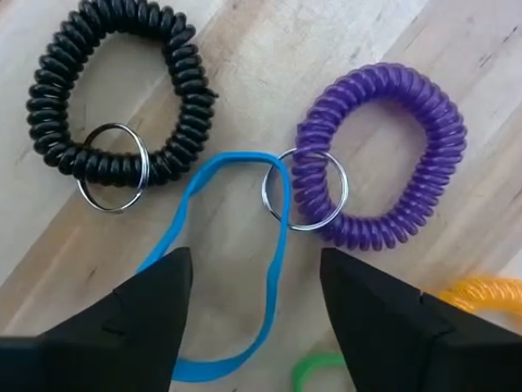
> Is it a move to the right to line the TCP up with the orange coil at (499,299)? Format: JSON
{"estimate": true}
